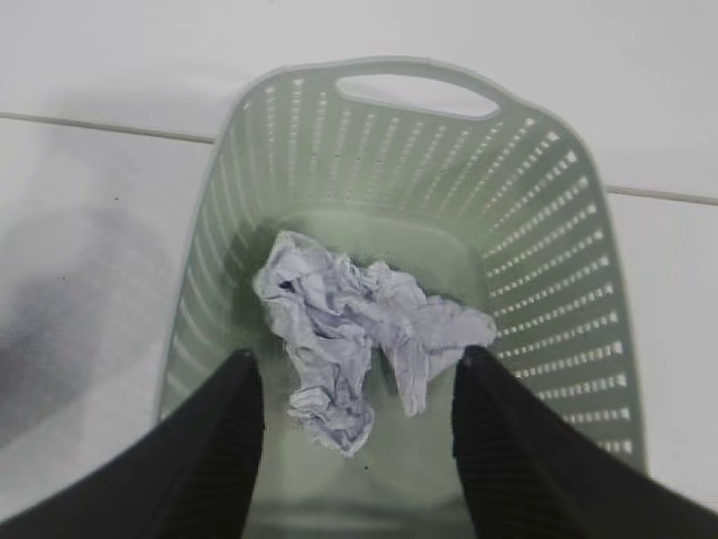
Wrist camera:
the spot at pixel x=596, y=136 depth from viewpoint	339 mm
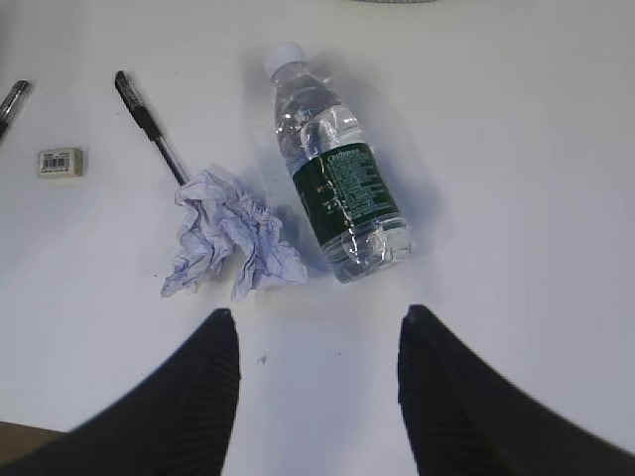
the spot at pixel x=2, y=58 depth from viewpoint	437 mm
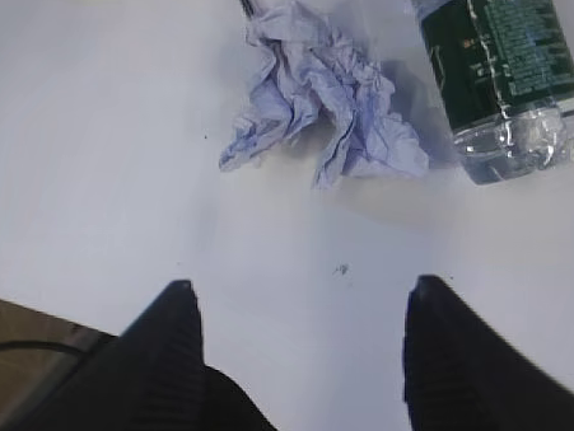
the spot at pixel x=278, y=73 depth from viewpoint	317 mm
